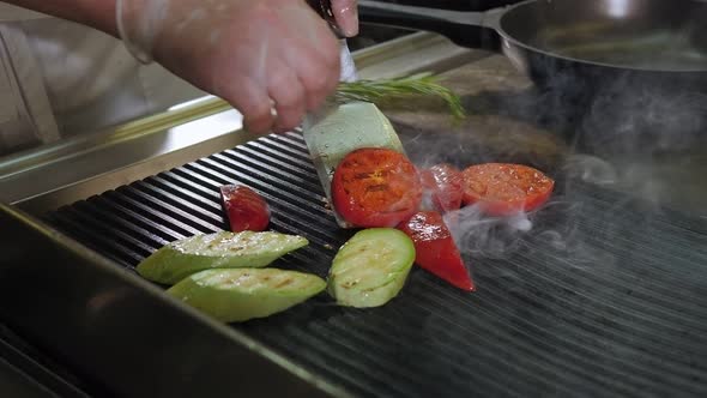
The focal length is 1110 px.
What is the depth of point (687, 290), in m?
0.736
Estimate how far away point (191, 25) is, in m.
0.675
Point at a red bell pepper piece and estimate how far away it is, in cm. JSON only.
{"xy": [436, 248], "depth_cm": 75.1}
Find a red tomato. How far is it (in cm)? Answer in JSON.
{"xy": [375, 187], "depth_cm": 78.7}
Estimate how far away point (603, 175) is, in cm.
90.3
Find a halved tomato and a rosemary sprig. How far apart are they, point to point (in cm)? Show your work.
Halved tomato: at (506, 187), depth ≈ 82.8 cm
Rosemary sprig: at (399, 91), depth ≈ 98.6 cm
Offset in the image plane ≈ 11.4 cm
Depth offset = 98.6 - 82.8 = 15.8 cm
Total distance = sqrt(offset in the image plane^2 + depth offset^2) = sqrt(11.4^2 + 15.8^2) = 19.5 cm
